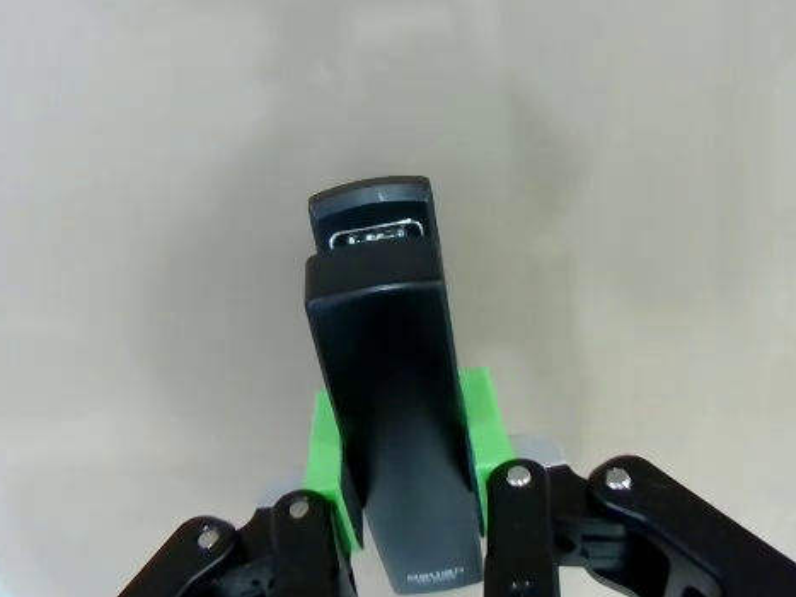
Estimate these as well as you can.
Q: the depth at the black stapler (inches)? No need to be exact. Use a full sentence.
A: Looking through the camera, the black stapler is about 5 in away.
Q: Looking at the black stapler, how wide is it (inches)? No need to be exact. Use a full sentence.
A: Edge to edge, the black stapler spans 1 in.
